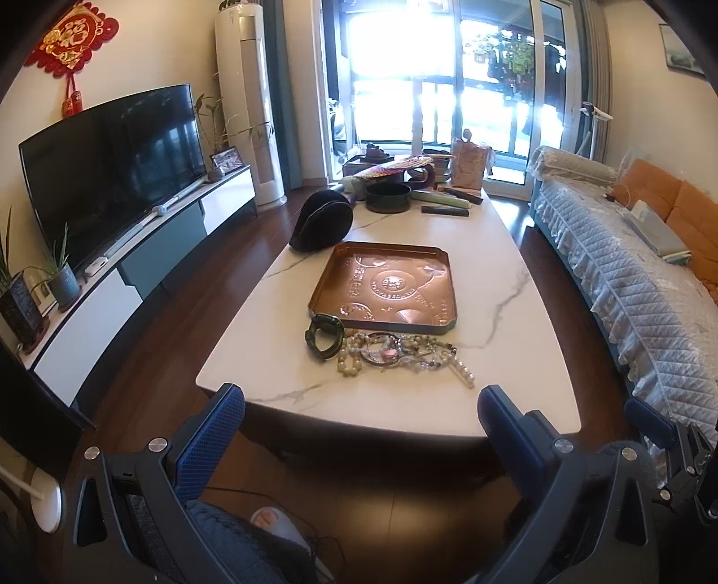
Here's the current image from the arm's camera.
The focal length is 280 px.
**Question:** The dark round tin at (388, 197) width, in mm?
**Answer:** Approx. 136 mm

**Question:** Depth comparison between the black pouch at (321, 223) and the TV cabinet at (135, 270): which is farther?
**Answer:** The TV cabinet

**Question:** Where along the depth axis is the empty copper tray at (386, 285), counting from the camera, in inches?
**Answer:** Approx. 21.2 in

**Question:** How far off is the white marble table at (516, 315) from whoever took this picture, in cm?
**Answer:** Approx. 46.0 cm

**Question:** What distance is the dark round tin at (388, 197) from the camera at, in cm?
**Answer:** Approx. 77.2 cm

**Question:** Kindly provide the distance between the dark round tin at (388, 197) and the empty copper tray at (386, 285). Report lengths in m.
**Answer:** Approx. 0.367 m

